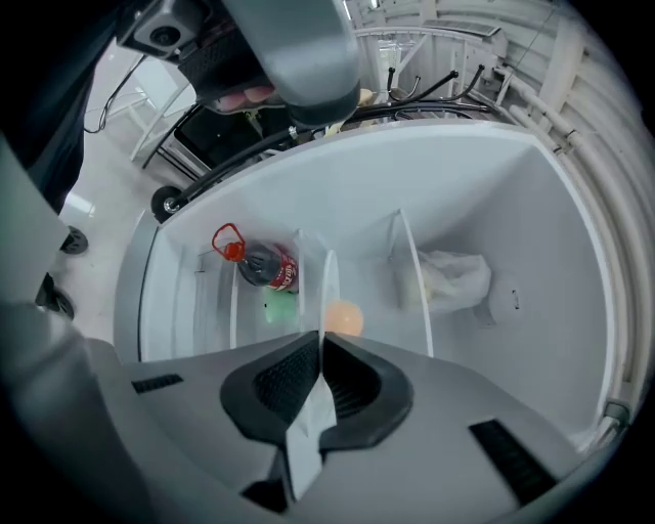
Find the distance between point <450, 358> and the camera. About 356 mm from the camera.
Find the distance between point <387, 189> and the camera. About 225 mm from the camera.
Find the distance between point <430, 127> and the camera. About 133 mm from the camera.
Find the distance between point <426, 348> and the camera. About 200 mm from the camera.
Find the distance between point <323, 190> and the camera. About 224 mm from the camera.
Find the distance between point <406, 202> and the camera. About 254 mm from the camera.
